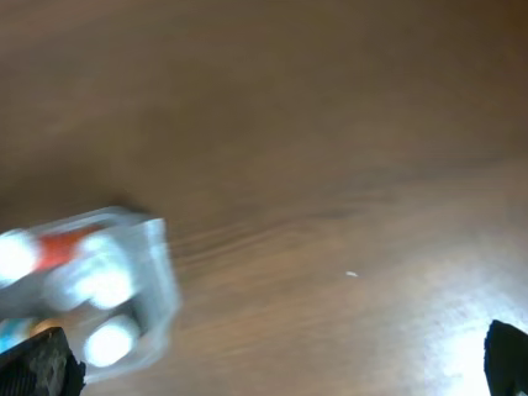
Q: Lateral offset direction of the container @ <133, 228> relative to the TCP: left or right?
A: Left
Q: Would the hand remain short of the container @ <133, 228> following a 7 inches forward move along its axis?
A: Yes
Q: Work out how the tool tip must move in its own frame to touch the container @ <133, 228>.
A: Left by 4.7 inches, down by 4.0 inches and forward by 9.9 inches
